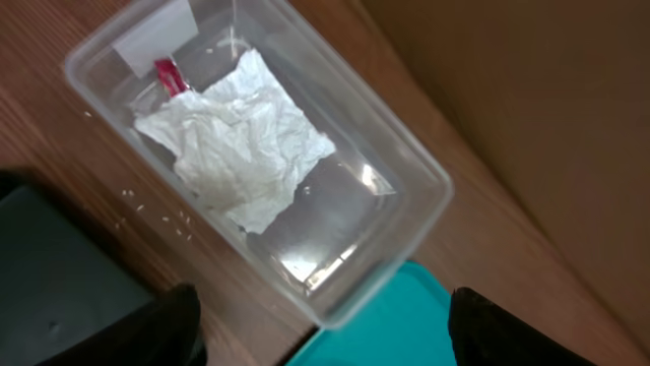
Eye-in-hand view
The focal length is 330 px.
(1) Need depth of the spot at [63, 184] from the camera. (in centimetres) Round it. Just the number.
Solution: 34
(2) Let me know whether the spot at [329, 187] is farther from the camera than 20 cm. Return a boolean.
Solution: true
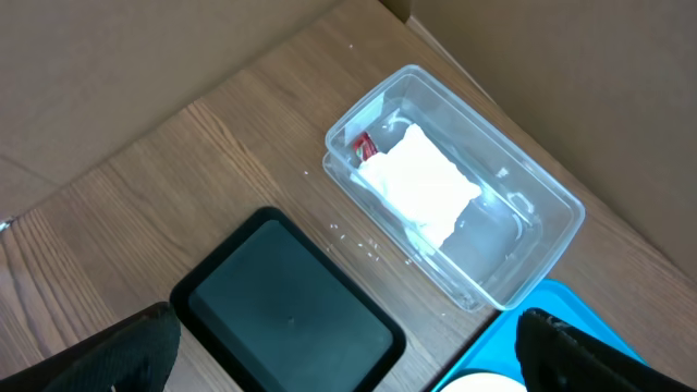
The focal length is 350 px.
(3) Need depth of the spot at [356, 21] from the camera. (in centimetres) Round it. Just the number.
Solution: 66
(4) Let me know whether the spot at [203, 207] is farther from the camera than 110 cm. Return a boolean.
Solution: false
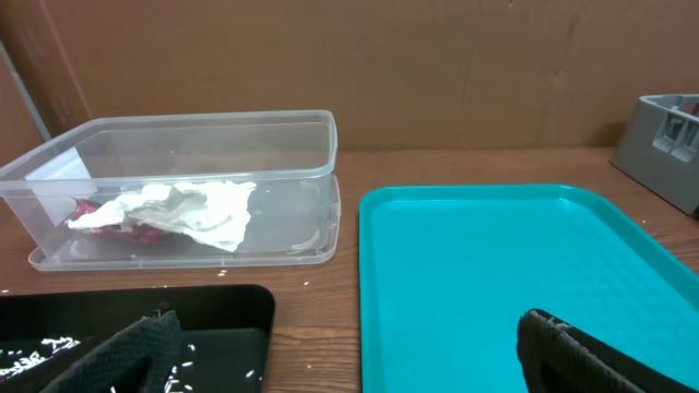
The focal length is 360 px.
(5) Need depth of the spot at [101, 224] from the camera. (in centimetres) Round it. Just the number.
Solution: 34
(6) Let me know whether the spot at [413, 110] is farther from the camera than 100 cm. Return a boolean.
Solution: false
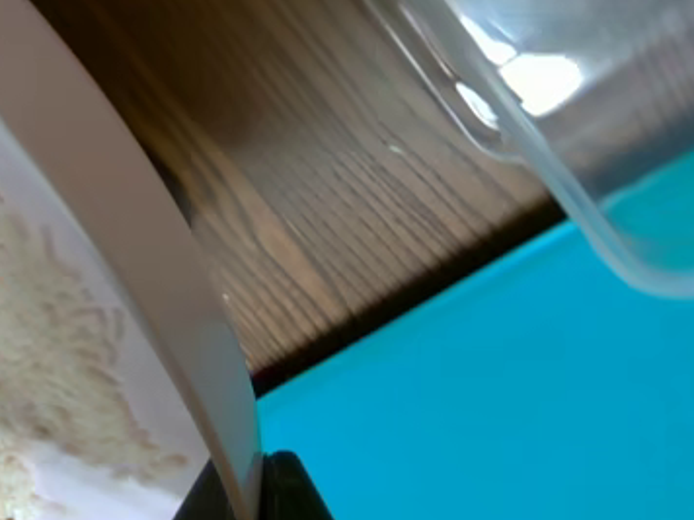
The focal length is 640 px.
(7) Need depth of the spot at [435, 20] from the camera. (in centimetres) Round it. Just the number.
Solution: 21
(8) Let me know whether the spot at [564, 185] is farther from the camera than 10 cm. Return a boolean.
Solution: true
